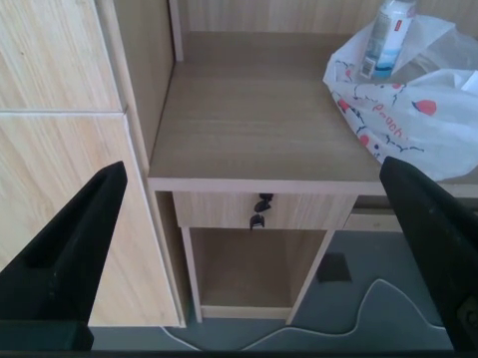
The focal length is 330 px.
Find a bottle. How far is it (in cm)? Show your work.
Pixel: (392, 35)
Edges: (372, 32), (402, 43)
Apparent size = √((402 − 372)² + (43 − 32)²) = 32 px
Physical size ≈ 5.0 cm
Distance = focal length × physical size / apparent size = 330 × 5.0 / 32 = 51.6 cm
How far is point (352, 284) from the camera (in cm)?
107.7
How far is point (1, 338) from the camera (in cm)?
6.3
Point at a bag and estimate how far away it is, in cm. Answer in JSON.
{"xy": [430, 99], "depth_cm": 42.2}
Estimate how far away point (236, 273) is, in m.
0.969
